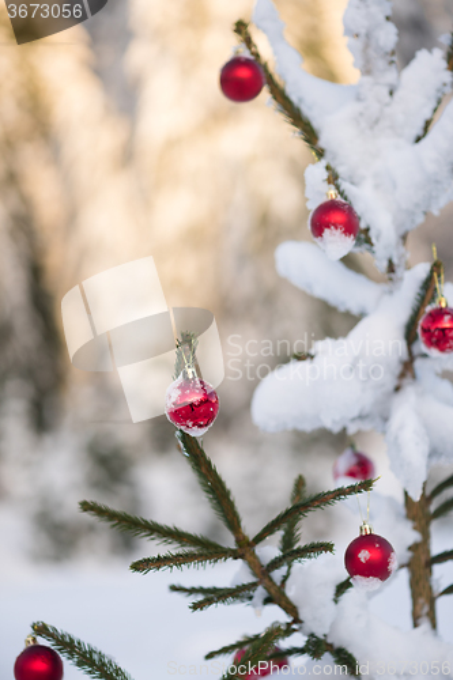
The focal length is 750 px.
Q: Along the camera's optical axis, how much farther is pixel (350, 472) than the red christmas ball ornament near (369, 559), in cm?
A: 39.3 cm
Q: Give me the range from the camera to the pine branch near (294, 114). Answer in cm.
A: 85.9 cm
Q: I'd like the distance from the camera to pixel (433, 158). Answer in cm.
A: 83.3 cm
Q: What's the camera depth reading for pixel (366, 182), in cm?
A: 88.7 cm
